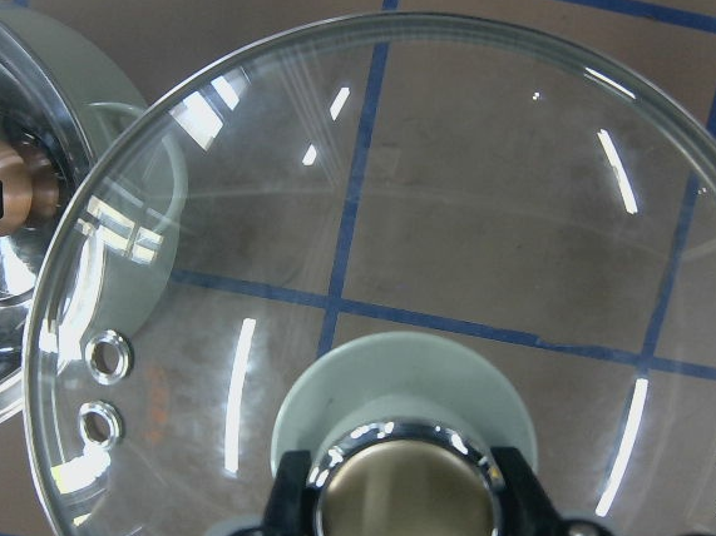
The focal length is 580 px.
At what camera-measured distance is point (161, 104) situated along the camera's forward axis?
0.18 metres

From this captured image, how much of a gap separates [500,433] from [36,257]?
1.109ft

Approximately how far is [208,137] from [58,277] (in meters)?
0.07

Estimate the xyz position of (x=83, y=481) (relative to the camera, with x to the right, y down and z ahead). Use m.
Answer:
(-0.092, 0.071, 0.193)

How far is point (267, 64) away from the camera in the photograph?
0.614 feet

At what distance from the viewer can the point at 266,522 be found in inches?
4.64

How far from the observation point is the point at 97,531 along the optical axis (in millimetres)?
193

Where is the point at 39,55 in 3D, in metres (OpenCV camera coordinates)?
(-0.145, -0.097, 0.263)

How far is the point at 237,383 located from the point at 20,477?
33.8cm

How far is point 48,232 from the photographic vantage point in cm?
37.1

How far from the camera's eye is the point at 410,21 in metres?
0.18

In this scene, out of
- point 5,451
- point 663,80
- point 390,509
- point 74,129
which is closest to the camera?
point 390,509

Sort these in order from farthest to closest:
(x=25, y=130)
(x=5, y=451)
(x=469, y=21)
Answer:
(x=5, y=451)
(x=25, y=130)
(x=469, y=21)

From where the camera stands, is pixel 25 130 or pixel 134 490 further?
pixel 25 130

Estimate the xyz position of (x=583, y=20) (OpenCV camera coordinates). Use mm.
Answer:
(150, -165, 384)

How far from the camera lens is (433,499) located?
0.412ft

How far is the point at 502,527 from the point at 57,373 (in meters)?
0.15

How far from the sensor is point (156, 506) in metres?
0.20

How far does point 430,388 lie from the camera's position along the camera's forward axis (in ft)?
0.49

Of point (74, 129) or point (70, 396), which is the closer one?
point (70, 396)

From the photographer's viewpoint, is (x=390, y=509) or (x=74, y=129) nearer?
(x=390, y=509)

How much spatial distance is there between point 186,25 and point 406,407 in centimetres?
33.8
